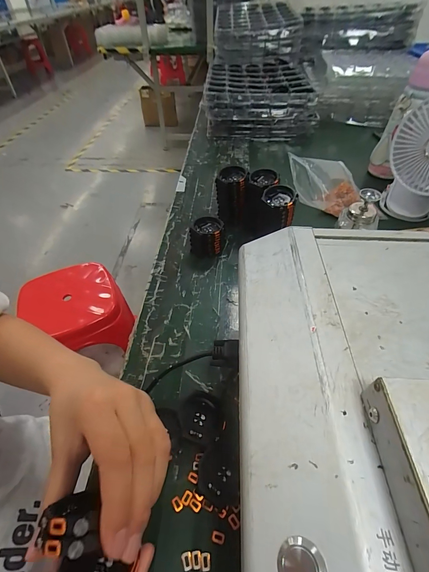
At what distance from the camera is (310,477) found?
5.61 inches

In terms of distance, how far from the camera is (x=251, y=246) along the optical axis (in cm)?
29.5

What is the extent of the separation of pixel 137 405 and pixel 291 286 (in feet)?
0.496

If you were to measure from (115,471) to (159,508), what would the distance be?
0.126 m

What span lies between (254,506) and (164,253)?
38.7cm

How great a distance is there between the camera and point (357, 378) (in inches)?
6.80

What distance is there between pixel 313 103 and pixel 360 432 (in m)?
0.857

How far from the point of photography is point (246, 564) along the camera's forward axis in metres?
0.133

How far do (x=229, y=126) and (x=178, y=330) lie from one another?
0.693 metres

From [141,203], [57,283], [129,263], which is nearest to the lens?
[57,283]

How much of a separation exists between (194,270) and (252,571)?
0.360 meters

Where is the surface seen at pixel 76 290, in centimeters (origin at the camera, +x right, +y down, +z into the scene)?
(-42.4, 1.5, 85.2)

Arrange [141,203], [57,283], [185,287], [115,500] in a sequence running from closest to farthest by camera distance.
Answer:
[115,500]
[185,287]
[57,283]
[141,203]

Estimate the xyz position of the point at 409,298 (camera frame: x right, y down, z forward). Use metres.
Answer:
(0.151, 0.010, 0.218)

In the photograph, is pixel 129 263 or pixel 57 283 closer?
pixel 57 283

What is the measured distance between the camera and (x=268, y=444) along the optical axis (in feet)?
0.532

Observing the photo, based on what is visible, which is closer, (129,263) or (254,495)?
(254,495)

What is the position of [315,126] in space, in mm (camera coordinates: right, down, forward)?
(283, -446, 805)

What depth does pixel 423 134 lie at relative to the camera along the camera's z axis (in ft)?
1.496

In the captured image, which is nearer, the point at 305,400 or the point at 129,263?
the point at 305,400

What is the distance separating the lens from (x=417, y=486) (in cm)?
11.6

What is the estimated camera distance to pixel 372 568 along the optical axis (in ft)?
0.371

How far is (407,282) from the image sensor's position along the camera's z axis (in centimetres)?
23.1
